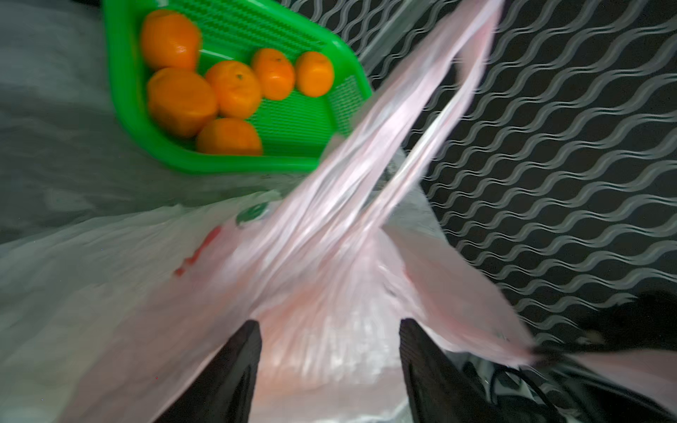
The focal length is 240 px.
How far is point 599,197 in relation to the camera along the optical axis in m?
0.462

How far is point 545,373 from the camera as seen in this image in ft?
0.412

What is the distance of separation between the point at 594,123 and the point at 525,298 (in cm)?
39.0

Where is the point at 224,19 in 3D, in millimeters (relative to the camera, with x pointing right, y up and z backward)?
(-161, 250, -349)

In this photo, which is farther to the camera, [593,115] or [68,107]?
[593,115]

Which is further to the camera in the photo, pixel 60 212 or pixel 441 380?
pixel 60 212

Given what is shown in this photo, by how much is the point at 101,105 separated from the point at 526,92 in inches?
28.62

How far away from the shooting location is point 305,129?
0.461m

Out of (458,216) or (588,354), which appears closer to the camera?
(588,354)

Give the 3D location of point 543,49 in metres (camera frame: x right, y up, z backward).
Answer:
(0.421, 0.280, -0.471)

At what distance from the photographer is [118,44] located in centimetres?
21.7

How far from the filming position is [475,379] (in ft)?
0.954

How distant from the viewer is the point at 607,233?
18.34 inches

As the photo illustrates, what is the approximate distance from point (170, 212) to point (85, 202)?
2.81 inches

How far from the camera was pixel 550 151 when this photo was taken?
1.633ft

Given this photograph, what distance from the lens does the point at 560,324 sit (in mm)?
547

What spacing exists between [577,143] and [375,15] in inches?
20.60

